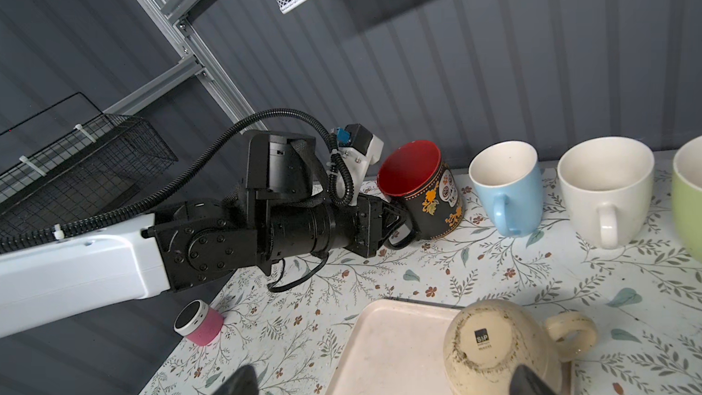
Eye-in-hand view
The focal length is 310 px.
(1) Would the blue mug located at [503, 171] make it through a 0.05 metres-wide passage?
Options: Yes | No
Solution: No
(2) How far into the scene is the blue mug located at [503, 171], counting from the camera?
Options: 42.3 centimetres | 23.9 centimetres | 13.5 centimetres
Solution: 42.3 centimetres
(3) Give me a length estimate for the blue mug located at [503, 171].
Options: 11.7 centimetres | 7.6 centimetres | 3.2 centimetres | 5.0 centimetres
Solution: 11.7 centimetres
